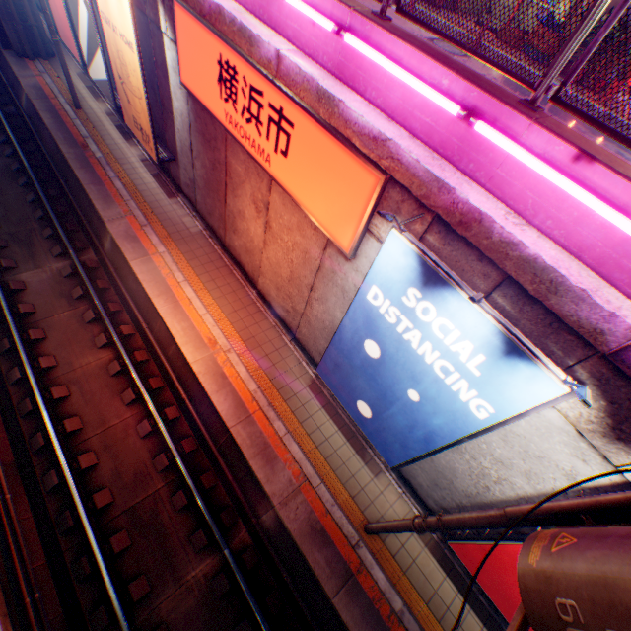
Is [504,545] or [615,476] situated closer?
[615,476]

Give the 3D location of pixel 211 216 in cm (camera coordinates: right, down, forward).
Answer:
(-344, -328, 1045)

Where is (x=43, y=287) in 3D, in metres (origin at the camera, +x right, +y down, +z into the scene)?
(-8.47, -0.88, 9.84)

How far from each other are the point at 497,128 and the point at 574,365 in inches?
112

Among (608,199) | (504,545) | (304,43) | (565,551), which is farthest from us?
(304,43)

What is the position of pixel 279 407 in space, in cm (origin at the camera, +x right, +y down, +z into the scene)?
(-93, 238, 814)

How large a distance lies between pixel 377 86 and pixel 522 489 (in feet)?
21.4

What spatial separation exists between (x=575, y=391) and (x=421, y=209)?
2.80 metres

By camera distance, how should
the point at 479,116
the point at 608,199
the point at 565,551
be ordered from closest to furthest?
the point at 565,551 < the point at 608,199 < the point at 479,116

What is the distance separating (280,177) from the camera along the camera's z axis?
20.9 feet

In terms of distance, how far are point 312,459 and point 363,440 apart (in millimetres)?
1463

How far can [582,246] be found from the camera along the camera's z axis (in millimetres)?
3432

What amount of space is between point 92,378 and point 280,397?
5.26 metres

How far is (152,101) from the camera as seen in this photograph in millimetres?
10406

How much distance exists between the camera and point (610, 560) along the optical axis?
1.72 metres

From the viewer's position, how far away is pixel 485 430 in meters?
4.25

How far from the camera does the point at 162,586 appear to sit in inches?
263

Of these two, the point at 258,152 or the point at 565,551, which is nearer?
the point at 565,551

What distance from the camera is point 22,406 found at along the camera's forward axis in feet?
25.8

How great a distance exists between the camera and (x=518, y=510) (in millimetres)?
3146

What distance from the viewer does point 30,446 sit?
751 cm

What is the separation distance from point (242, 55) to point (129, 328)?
7756 mm

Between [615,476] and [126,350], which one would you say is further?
[126,350]
